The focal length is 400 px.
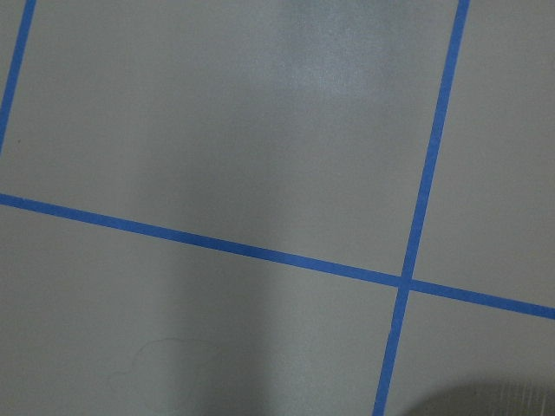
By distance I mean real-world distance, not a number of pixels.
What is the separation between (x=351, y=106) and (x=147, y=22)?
0.207 meters

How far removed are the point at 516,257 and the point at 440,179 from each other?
9.8cm

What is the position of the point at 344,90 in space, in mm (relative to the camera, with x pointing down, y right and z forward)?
(-107, 62, 370)

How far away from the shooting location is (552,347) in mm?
359

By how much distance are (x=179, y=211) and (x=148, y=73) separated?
0.436 ft

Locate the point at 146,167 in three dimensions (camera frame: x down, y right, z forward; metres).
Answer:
(-0.036, -0.123, 0.375)

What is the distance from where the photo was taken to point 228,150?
372 mm

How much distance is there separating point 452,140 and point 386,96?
0.237 ft

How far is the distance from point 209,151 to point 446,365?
29.2 cm

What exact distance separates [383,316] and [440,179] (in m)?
0.135

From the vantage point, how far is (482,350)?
0.361m

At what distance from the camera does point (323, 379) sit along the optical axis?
36.6 centimetres

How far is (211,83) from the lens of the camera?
37.4cm

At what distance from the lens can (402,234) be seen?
1.200ft

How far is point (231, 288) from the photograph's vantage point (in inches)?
14.57

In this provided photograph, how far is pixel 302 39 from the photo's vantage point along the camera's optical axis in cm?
37.2

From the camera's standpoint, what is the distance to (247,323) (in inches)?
14.53

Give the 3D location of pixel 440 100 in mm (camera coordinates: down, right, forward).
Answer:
(-98, 150, 367)
